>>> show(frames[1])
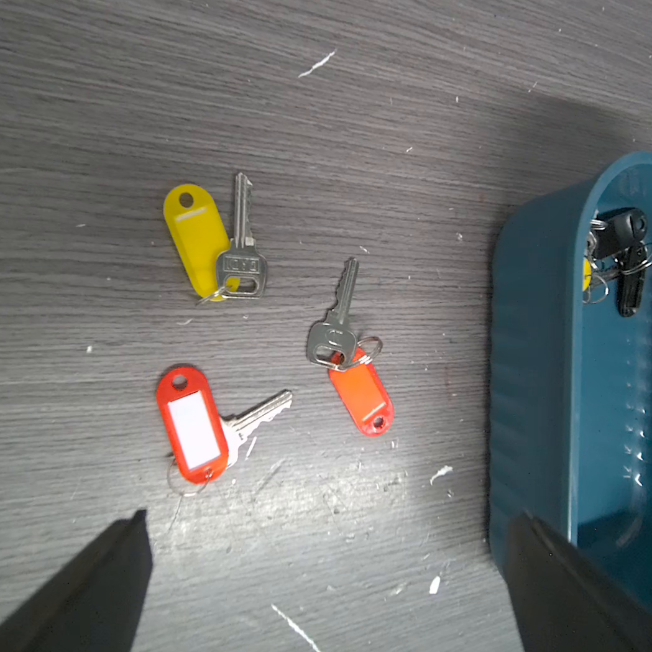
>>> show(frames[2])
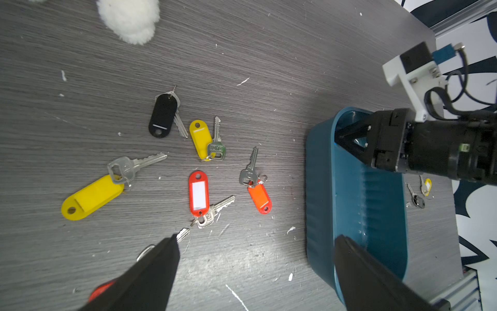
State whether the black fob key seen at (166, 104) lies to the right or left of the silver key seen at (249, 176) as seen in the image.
Left.
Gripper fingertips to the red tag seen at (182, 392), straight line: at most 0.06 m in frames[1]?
No.
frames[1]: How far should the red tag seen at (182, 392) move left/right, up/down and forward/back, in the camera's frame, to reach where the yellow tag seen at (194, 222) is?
Right: 0.006 m, up: 0.069 m and back: 0.001 m.
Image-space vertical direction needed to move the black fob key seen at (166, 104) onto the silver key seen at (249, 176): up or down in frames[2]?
Down.
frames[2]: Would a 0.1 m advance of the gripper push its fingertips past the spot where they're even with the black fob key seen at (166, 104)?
No.
